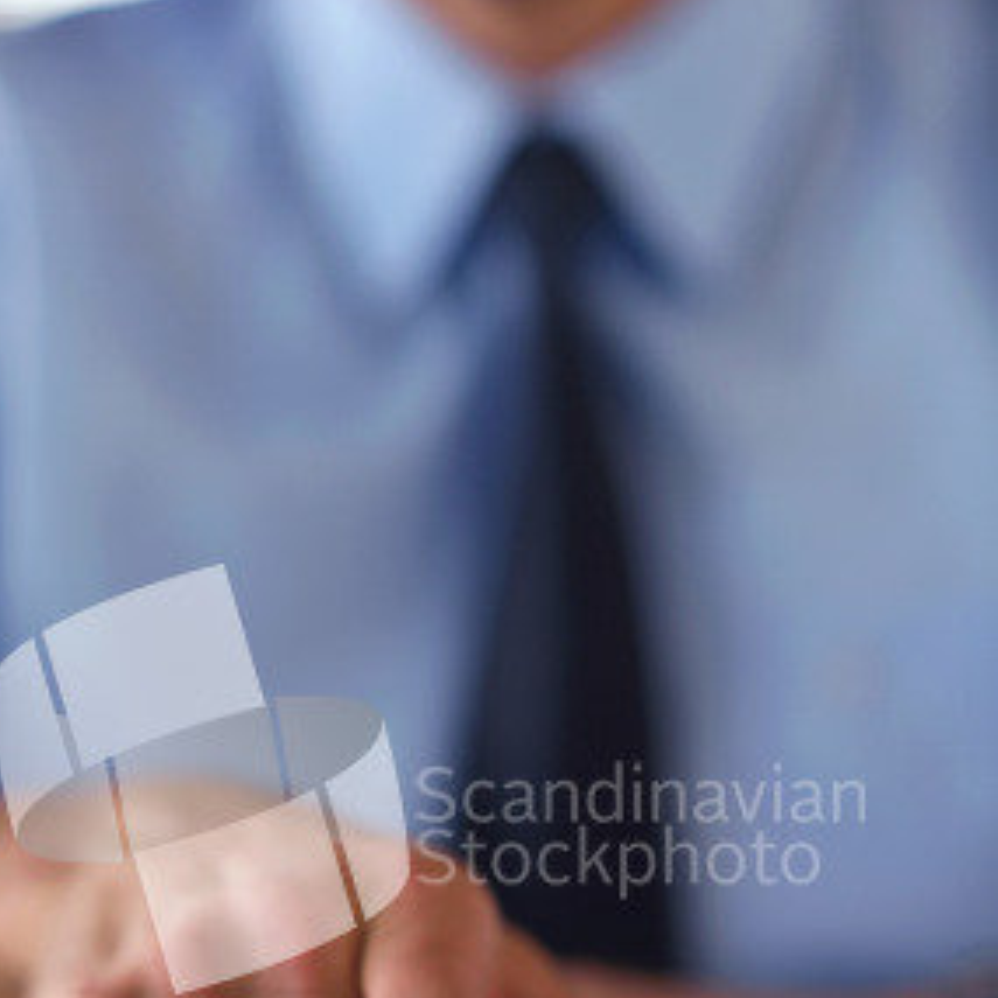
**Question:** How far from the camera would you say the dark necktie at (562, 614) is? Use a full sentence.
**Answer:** The camera sees the dark necktie at (562, 614) at a depth of 109.1 cm.

